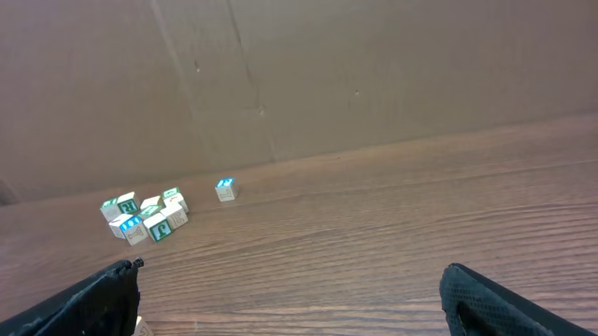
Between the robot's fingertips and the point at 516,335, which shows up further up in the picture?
the robot's fingertips

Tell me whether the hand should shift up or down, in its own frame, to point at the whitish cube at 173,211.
down

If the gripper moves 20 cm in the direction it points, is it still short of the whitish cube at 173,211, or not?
yes

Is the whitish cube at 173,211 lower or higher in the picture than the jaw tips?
higher

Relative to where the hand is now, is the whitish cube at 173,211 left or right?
left

